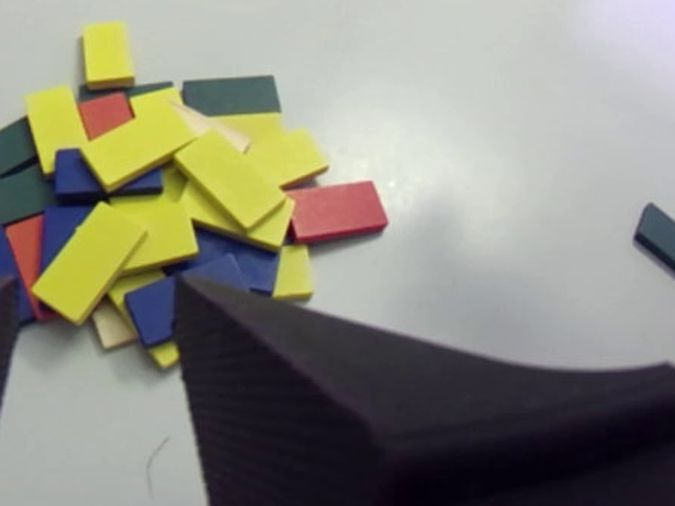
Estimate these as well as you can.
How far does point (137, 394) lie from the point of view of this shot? about 23.7 centimetres
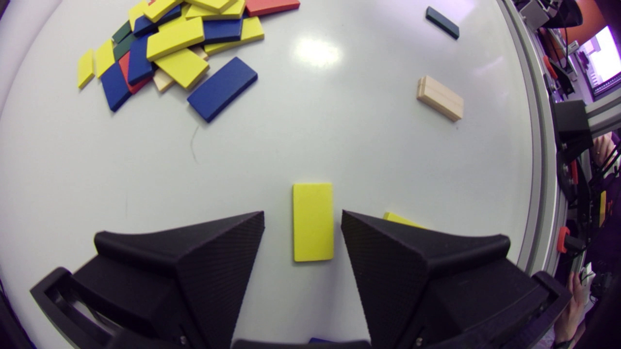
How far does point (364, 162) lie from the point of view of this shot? about 12.7 centimetres
